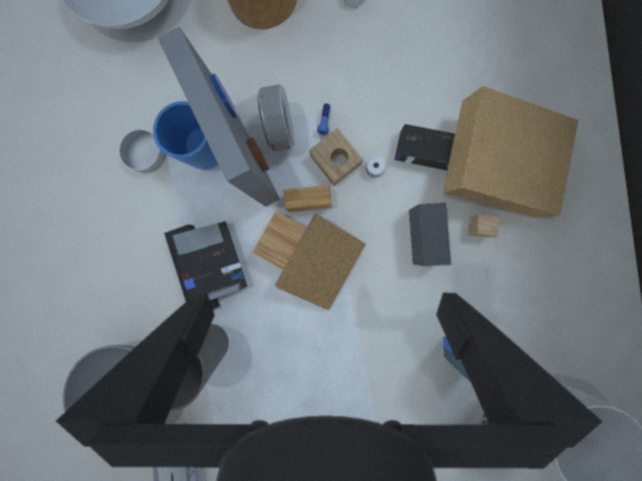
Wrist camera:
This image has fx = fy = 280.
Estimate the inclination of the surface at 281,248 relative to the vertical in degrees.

90°.

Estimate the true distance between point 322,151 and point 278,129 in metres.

0.074 meters.

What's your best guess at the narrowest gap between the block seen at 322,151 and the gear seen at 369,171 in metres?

0.007 meters.

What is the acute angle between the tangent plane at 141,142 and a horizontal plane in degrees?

0°.

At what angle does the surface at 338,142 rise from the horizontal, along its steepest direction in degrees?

1°.

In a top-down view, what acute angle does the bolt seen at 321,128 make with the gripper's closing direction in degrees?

80°.

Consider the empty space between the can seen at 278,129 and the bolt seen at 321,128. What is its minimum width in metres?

0.036 meters.

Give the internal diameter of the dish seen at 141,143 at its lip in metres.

0.063 meters.

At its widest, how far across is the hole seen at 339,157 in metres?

0.027 meters.

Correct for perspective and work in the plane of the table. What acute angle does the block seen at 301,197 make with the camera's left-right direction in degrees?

5°.

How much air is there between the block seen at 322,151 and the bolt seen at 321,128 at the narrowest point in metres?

0.008 meters.

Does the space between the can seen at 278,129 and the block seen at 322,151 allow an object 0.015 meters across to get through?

Yes.

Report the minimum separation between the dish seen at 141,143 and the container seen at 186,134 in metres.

0.028 meters.

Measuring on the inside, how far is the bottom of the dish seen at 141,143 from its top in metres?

0.013 meters.

